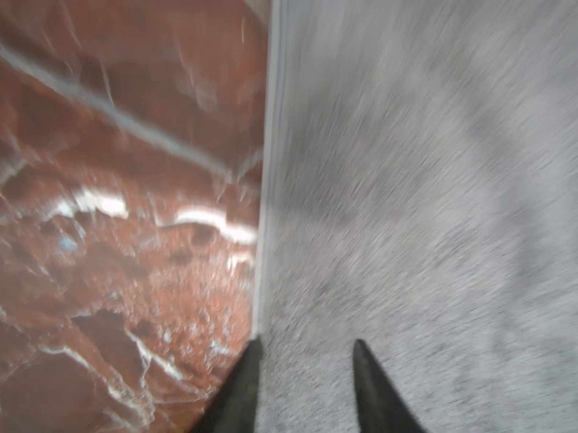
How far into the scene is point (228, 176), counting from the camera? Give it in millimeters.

Somewhere near 166 millimeters.

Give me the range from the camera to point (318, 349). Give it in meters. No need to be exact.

Somewhere near 0.20 meters.

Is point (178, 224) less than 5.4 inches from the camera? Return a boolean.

False

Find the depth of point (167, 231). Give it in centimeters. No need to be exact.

Roughly 17 centimeters from the viewpoint.

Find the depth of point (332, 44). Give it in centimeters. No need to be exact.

The camera is 15 centimeters from point (332, 44).

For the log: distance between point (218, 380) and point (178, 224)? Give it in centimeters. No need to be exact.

Just about 12 centimeters.

